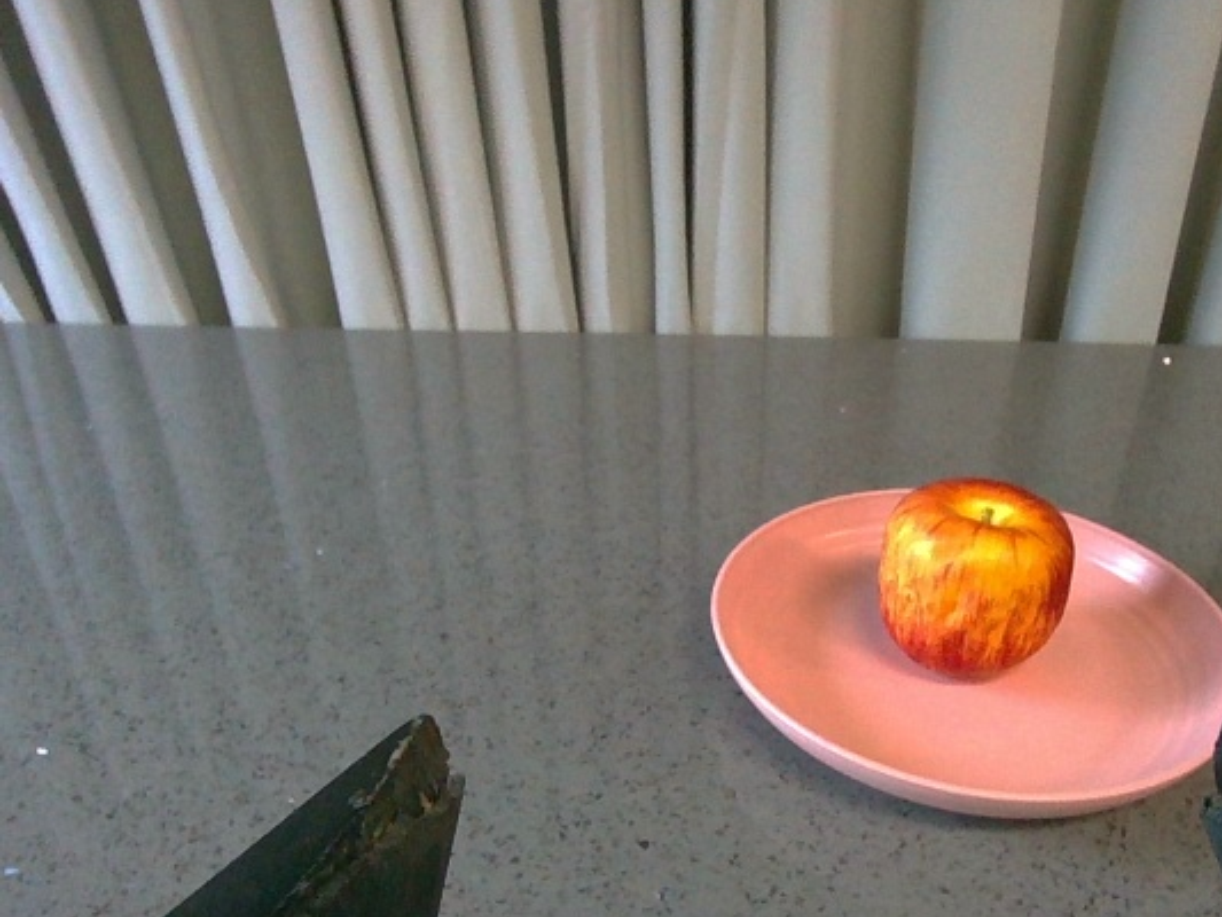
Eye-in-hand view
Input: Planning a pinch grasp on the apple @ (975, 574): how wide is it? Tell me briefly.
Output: Roughly 67 mm.
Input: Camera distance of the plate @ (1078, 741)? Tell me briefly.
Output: Depth: 315 mm.
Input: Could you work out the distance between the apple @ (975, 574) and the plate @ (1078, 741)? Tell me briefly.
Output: Just about 70 mm.
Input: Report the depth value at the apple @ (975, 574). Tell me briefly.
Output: About 308 mm from the camera.
